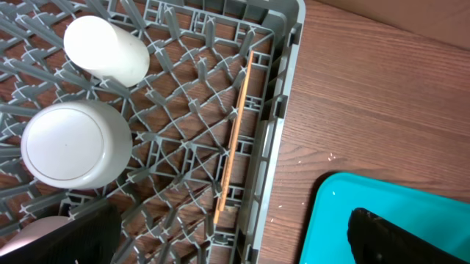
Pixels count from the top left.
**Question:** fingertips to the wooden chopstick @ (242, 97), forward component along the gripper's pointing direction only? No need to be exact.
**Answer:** About 25 cm.

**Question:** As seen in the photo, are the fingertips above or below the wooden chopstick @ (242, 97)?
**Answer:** The fingertips appear below the wooden chopstick @ (242, 97) in the photo.

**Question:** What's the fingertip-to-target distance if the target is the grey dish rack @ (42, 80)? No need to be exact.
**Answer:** approx 36 cm

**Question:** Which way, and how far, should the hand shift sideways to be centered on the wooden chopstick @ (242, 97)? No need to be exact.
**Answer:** It's 1 cm to the right.

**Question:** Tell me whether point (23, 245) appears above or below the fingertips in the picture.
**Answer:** Point (23, 245) appears below the fingertips in the picture.

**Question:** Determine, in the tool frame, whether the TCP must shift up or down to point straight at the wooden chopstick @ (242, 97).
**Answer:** You'd move down.

